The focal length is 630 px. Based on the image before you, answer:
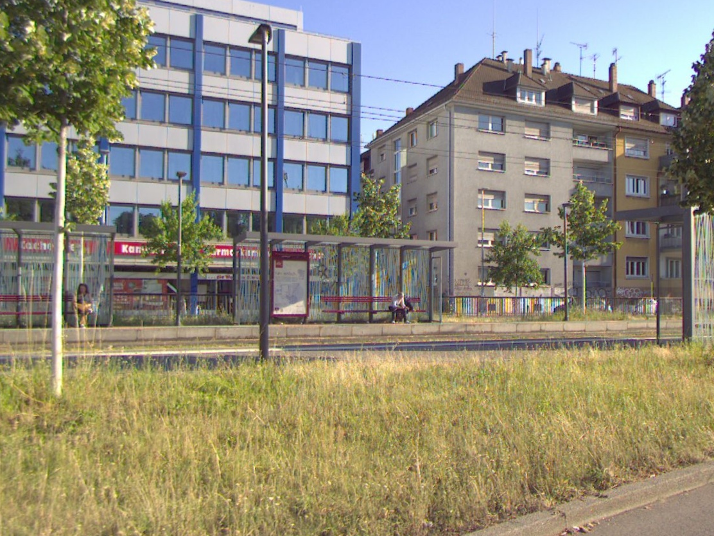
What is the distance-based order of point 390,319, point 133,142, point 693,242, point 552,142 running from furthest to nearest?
point 552,142 → point 133,142 → point 390,319 → point 693,242

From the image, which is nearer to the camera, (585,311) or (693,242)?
(693,242)

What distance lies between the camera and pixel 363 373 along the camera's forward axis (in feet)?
26.5

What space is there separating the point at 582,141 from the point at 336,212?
82.9 ft

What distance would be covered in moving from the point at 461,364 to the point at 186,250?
2780cm

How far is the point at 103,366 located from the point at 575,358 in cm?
671

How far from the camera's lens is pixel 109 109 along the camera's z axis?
6.69m

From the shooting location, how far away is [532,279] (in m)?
41.9

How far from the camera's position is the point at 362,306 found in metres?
21.7

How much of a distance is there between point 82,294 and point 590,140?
4536 cm

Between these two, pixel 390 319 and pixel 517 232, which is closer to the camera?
pixel 390 319

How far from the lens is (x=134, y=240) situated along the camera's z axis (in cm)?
3740

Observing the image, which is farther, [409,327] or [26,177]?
[26,177]

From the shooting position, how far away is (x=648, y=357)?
9560 millimetres

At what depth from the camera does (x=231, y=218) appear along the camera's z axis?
149 feet

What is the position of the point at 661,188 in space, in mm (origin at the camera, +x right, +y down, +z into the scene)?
(26024, -6522, 52896)

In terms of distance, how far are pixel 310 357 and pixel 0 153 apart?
33.4 m

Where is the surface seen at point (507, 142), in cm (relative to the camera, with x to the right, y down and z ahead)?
(1150, -911, 4764)

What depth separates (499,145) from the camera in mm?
47379

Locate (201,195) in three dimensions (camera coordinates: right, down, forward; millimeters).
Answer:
(-9384, -4250, 39041)

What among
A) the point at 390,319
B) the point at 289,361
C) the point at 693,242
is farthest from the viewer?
the point at 390,319

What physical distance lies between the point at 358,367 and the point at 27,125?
15.2ft

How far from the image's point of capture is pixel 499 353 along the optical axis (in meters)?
9.94
